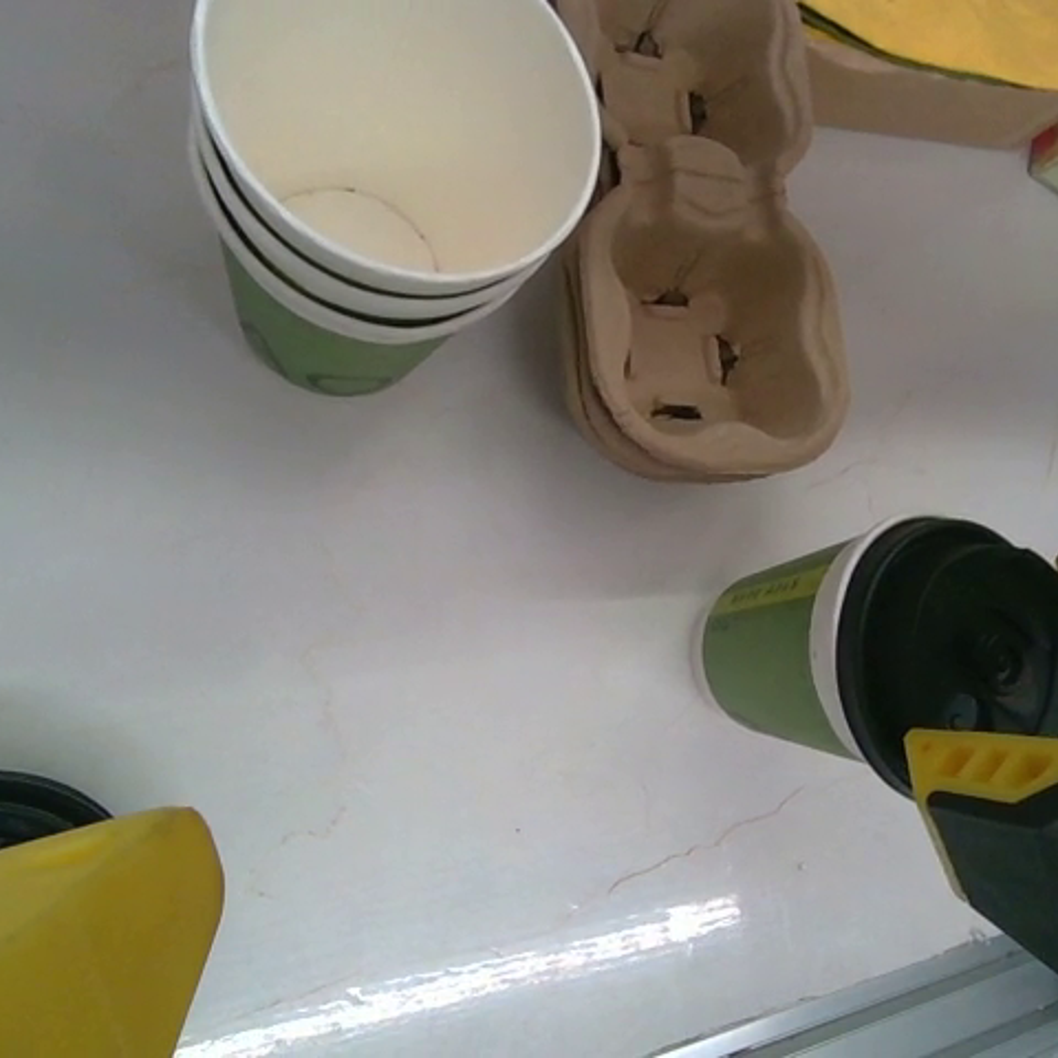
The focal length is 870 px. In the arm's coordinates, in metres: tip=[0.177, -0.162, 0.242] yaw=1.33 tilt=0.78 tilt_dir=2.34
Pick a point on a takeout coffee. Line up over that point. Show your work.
Takeout coffee: at (814, 651)
Where the gripper would land: (338, 748)
Error right in the picture: about 0.124 m
Error up in the picture: about 0.029 m
Picture right, in the arm's axes = (cos(yaw), sin(yaw)) = (cos(1.33), sin(1.33)) = (0.238, 0.971)
Picture up, in the arm's axes = (-sin(yaw), cos(yaw)) = (-0.971, 0.238)
Move = error right * picture right + error up * picture up = 0.124 * (0.238, 0.971) + 0.029 * (-0.971, 0.238) = (0.001, 0.127) m
Target = tip + move = (0.177, -0.162) + (0.001, 0.127) = (0.178, -0.035) m
Distance to move = sqrt(0.001^2 + 0.127^2) = 0.127 m
Already lined up (within 0.02 m)? 0.127 >= 0.02, so no
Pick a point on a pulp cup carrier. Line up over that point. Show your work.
Pulp cup carrier: at (699, 331)
Where the gripper would land: (338, 748)
Error right in the picture: about 0.126 m
Error up in the picture: about 0.161 m
Picture right, in the arm's axes = (cos(yaw), sin(yaw)) = (cos(1.33), sin(1.33)) = (0.238, 0.971)
Picture up, in the arm's axes = (-sin(yaw), cos(yaw)) = (-0.971, 0.238)
Move = error right * picture right + error up * picture up = 0.126 * (0.238, 0.971) + 0.161 * (-0.971, 0.238) = (-0.126, 0.161) m
Target = tip + move = (0.177, -0.162) + (-0.126, 0.161) = (0.051, -0.001) m
Distance to move = sqrt((-0.126)^2 + 0.161^2) = 0.204 m
Already lined up (within 0.02 m)? 0.204 >= 0.02, so no
